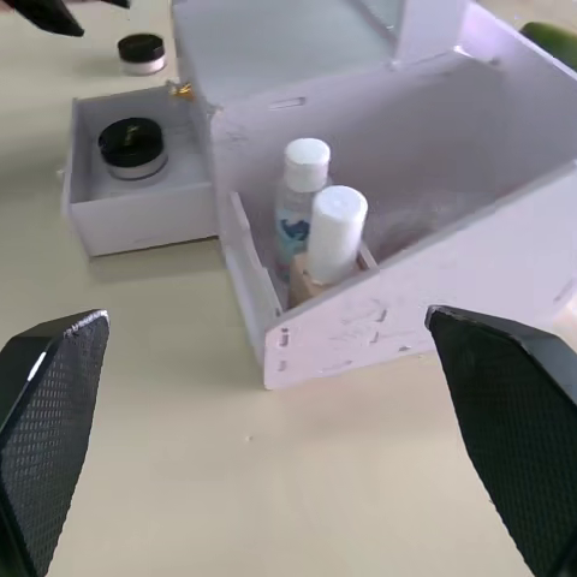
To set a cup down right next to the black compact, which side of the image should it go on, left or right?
left
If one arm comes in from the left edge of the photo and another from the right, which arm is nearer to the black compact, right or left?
left
